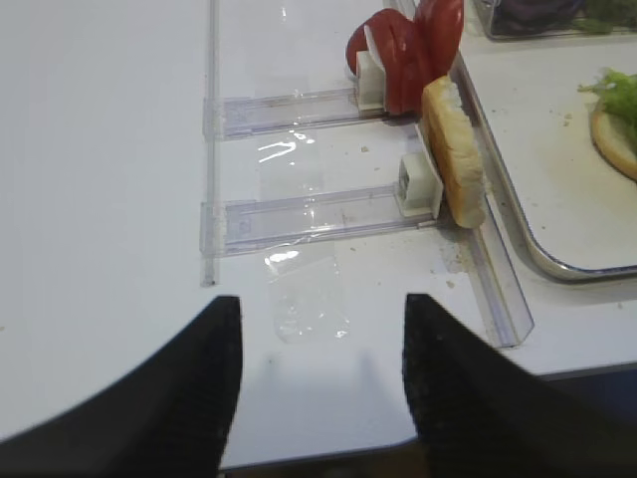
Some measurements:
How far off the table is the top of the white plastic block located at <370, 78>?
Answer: 0.042 m
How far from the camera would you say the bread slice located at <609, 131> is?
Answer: 0.335 m
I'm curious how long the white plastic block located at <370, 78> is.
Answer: 0.043 m
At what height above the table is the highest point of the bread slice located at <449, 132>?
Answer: 0.088 m
